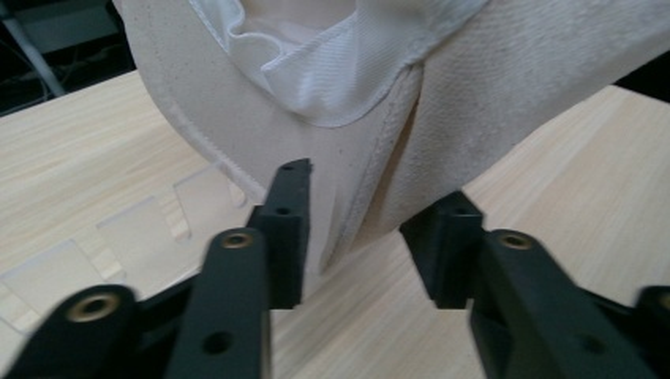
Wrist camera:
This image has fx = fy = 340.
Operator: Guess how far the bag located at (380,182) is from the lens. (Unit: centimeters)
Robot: about 8.6 centimeters
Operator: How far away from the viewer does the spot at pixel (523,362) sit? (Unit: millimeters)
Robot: about 56 millimeters
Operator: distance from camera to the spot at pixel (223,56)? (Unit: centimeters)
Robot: about 15.5 centimeters
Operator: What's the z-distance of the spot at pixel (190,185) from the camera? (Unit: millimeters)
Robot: about 183 millimeters
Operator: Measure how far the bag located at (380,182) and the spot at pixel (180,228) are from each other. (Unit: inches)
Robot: about 5.8 inches
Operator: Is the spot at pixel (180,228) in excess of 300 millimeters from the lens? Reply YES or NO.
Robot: NO
